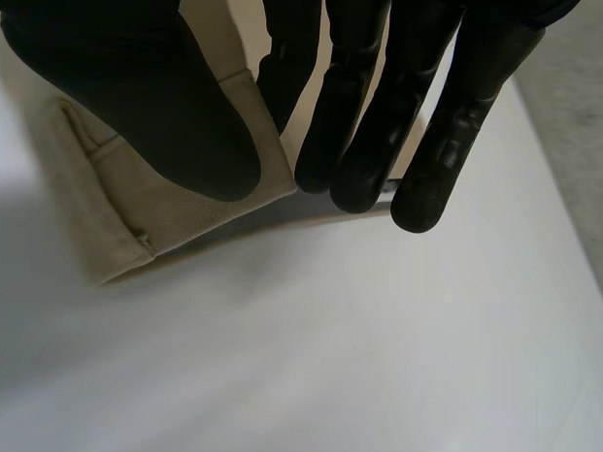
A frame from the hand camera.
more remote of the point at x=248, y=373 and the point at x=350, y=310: the point at x=350, y=310
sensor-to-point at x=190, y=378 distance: 20 cm
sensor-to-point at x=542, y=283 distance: 49 cm
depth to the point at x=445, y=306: 35 cm
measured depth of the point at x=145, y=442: 19 cm
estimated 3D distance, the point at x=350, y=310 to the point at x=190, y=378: 12 cm
